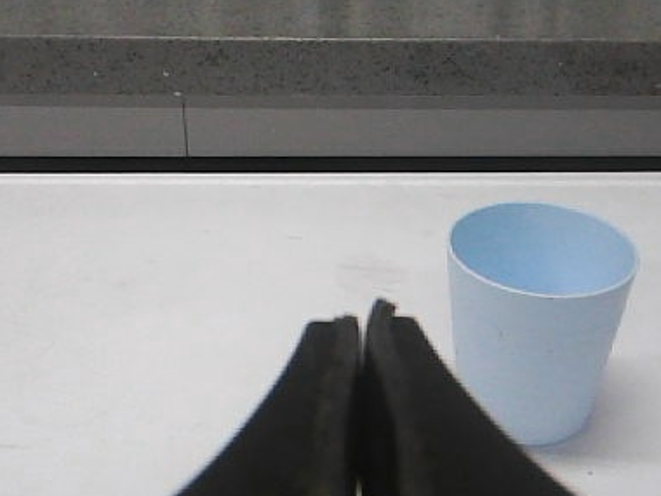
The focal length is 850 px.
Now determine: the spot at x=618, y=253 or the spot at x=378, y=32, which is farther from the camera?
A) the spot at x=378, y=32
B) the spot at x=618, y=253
A) the spot at x=378, y=32
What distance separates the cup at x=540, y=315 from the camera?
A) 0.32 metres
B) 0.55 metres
A) 0.32 metres
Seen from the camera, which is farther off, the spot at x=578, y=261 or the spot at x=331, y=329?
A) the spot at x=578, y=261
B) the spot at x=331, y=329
A) the spot at x=578, y=261
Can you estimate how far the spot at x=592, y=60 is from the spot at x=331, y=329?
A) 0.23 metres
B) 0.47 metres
B) 0.47 metres
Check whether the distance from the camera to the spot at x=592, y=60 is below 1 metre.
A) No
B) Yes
B) Yes
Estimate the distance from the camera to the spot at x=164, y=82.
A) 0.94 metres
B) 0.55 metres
B) 0.55 metres
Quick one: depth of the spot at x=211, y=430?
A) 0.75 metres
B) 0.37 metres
B) 0.37 metres
